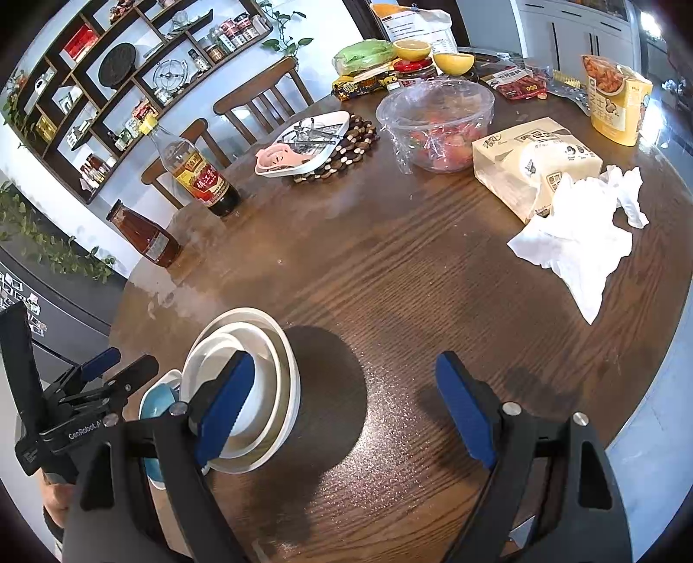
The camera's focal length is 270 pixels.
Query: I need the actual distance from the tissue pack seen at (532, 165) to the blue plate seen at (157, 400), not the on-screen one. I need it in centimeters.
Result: Just about 49.8cm.
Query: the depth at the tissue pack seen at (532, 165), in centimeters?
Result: Roughly 16.8cm.
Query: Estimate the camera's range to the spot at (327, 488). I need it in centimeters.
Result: 16.7cm or so.
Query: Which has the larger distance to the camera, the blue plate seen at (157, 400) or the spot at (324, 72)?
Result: That's the spot at (324, 72).
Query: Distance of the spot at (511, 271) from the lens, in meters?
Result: It's about 0.193m away.
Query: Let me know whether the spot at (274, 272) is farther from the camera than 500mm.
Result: nope
